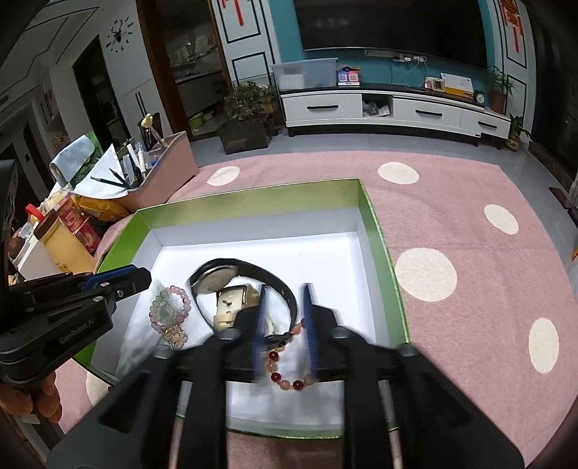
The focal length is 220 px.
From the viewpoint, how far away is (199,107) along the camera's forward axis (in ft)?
8.840

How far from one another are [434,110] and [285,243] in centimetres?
174.0

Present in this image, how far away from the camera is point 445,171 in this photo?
0.310 meters

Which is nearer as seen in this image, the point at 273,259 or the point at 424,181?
the point at 273,259

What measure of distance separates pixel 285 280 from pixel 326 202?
89mm

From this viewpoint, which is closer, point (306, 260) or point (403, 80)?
point (306, 260)

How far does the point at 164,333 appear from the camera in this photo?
191 millimetres

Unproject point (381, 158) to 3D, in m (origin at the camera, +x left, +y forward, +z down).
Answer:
(-0.177, 0.368, -0.141)

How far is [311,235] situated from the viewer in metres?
0.255

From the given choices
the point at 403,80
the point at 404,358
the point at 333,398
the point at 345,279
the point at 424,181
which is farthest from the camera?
the point at 403,80

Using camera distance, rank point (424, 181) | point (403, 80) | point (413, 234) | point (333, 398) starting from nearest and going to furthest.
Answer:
point (333, 398) → point (413, 234) → point (424, 181) → point (403, 80)

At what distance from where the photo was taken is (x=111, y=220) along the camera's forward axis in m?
0.355

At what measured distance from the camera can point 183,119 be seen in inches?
88.37

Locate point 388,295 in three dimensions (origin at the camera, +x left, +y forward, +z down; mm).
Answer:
(-67, 129, 39)

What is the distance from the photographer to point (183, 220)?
0.251m

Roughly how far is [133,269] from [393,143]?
1672 mm

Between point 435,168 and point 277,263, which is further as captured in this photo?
point 435,168

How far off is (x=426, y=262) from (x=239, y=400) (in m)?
0.224

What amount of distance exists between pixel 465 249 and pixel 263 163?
36.7 cm

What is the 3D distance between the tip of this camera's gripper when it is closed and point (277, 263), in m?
0.109

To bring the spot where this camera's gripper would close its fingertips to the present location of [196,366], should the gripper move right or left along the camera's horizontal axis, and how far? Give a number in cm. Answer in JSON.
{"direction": "left", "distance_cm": 3.1}

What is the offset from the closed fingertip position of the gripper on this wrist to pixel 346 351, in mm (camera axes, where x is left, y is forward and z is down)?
(-21, -57, 7)

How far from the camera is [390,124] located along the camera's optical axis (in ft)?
4.612

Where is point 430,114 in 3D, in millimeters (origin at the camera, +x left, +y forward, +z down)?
(-1087, 1229, -901)

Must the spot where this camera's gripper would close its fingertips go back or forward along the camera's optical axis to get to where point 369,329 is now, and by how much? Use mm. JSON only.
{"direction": "forward", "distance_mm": 37}

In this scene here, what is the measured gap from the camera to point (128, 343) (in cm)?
18.5

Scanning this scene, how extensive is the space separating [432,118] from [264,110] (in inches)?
53.85
